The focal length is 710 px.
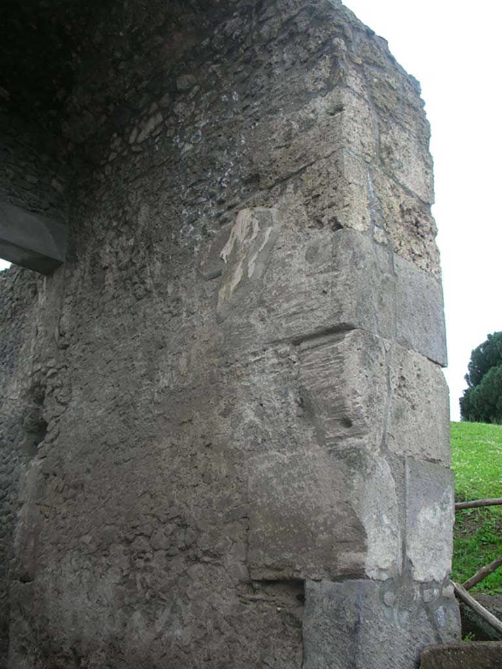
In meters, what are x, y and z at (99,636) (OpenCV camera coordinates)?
(-0.67, 1.33, 3.11)

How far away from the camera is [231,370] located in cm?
290

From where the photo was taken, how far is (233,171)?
320cm

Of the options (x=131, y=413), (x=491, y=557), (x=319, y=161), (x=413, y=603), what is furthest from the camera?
(x=491, y=557)

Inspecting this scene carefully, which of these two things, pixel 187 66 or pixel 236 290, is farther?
pixel 187 66

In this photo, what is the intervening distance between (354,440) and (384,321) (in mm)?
503

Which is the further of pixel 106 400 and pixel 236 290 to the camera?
pixel 106 400

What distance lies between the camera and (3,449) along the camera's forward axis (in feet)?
14.3

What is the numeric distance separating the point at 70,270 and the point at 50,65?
1213mm

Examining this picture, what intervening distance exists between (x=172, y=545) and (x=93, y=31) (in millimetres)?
2774

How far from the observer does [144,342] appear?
3.42 meters

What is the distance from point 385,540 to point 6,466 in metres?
2.72

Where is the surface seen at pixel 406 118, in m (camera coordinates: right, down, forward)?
(0.69, -0.96, 3.14)

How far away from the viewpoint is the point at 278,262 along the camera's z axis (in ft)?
9.32

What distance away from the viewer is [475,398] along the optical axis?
17812 millimetres

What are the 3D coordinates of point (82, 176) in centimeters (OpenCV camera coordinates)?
(-102, -95, 425)

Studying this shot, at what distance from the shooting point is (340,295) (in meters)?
2.58

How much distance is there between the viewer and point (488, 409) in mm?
17375

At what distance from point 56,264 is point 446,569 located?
280 cm

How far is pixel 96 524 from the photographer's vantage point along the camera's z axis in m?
3.35

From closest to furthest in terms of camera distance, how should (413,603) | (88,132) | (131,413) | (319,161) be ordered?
(413,603) → (319,161) → (131,413) → (88,132)

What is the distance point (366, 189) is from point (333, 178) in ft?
0.48
